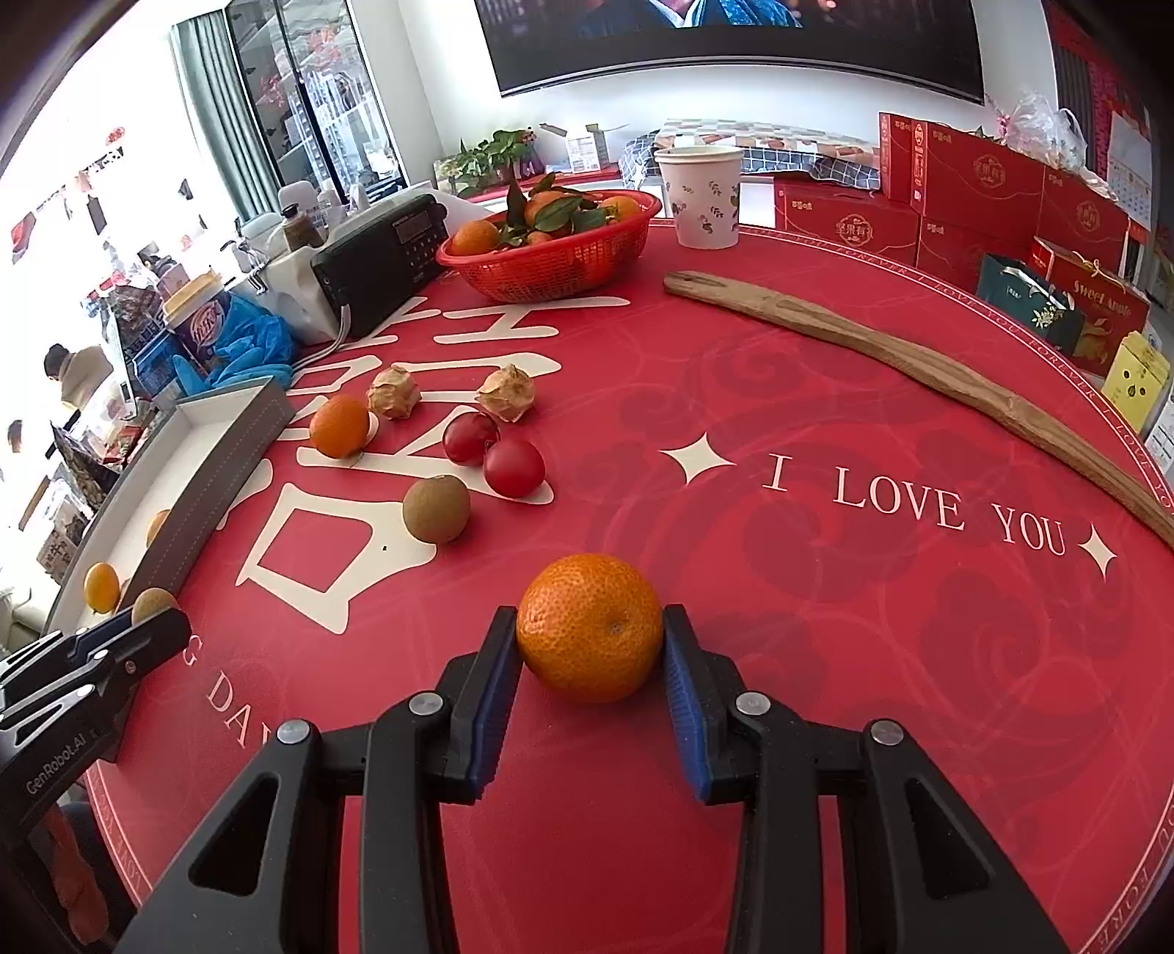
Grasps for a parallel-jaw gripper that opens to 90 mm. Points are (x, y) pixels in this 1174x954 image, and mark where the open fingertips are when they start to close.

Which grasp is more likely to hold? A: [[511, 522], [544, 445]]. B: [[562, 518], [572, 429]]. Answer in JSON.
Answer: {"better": "A", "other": "slips"}

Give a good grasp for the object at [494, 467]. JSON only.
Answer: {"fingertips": [[515, 528], [532, 439]]}

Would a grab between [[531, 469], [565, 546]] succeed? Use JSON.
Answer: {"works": false, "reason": "misses"}

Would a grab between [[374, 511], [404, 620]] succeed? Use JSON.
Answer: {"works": false, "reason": "misses"}

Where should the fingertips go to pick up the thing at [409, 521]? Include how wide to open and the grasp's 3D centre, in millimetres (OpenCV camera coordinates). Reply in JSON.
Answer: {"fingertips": [[431, 474], [451, 595]], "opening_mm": 65, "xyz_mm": [-59, 10, 168]}

